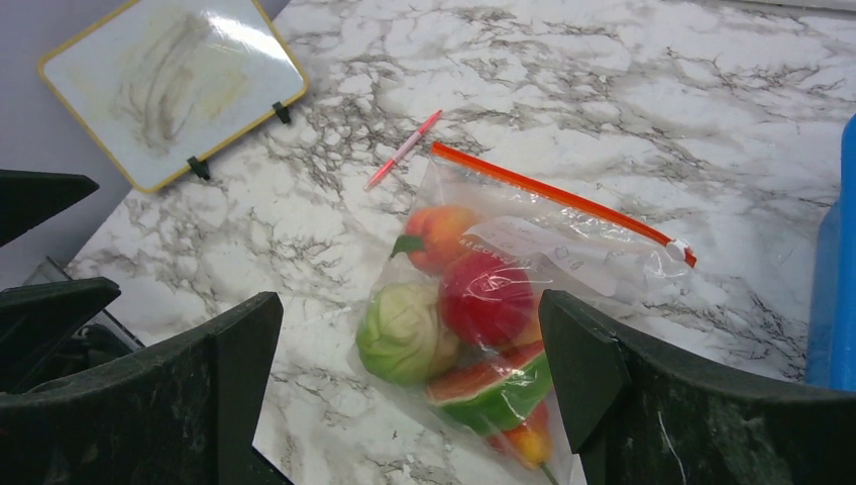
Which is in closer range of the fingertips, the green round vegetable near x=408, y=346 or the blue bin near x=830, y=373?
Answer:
That would be the green round vegetable.
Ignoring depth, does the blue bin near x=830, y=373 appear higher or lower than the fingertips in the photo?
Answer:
The blue bin near x=830, y=373 is lower in the photo.
